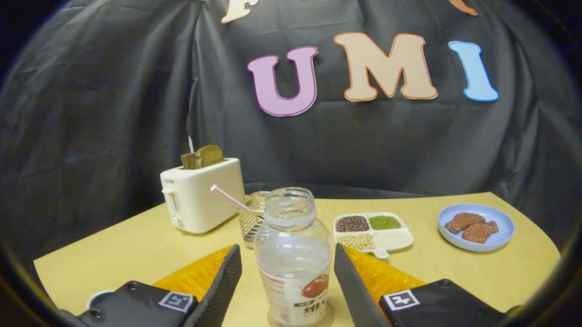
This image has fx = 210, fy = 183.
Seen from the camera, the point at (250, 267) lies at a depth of 322 millimetres.
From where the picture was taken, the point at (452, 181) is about 581 millimetres away.
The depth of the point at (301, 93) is 776 millimetres.
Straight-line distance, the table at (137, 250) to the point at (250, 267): 298 millimetres.
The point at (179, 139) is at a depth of 967 millimetres.
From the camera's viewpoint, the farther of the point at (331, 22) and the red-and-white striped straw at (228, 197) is the point at (331, 22).
